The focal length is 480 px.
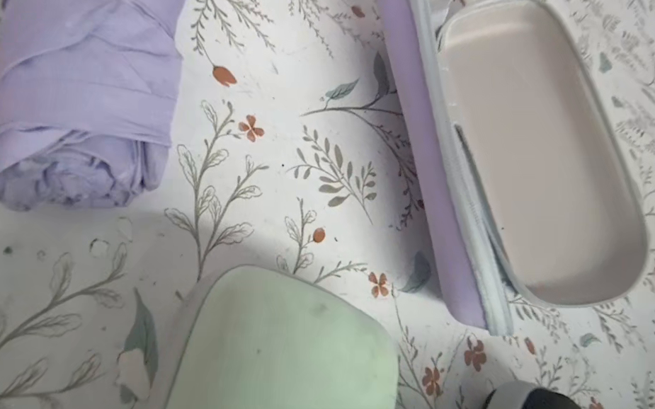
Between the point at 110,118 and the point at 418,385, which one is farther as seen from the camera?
the point at 418,385

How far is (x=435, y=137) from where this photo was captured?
21.4 cm

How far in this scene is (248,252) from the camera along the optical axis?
190mm

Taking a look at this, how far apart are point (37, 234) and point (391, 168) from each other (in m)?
0.165

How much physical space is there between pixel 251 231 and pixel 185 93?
6.1 cm

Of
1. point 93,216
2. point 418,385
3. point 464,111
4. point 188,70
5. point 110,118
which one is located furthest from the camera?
point 464,111

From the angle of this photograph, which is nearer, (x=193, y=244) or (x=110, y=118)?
(x=110, y=118)

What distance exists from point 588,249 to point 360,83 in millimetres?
174

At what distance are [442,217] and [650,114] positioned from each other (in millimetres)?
381

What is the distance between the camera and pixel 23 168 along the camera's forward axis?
0.408 ft

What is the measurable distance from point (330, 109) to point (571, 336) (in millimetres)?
194

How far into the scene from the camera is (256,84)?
21.6 centimetres

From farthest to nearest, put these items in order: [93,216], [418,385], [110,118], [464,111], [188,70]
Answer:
[464,111] > [418,385] > [188,70] > [93,216] > [110,118]

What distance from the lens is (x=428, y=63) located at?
0.716ft

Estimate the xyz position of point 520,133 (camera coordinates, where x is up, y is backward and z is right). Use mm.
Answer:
(44, -321, 122)

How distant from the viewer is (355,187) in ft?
0.762

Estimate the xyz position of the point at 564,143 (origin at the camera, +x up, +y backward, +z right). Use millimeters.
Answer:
(37, -320, 148)

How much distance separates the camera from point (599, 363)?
0.307 meters

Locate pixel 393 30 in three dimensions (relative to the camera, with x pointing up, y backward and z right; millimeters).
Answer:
(80, -235, 30)

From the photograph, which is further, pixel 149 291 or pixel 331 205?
pixel 331 205

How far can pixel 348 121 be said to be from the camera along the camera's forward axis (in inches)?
9.55

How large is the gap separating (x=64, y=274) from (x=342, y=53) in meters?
0.171

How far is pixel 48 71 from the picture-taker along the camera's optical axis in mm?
125
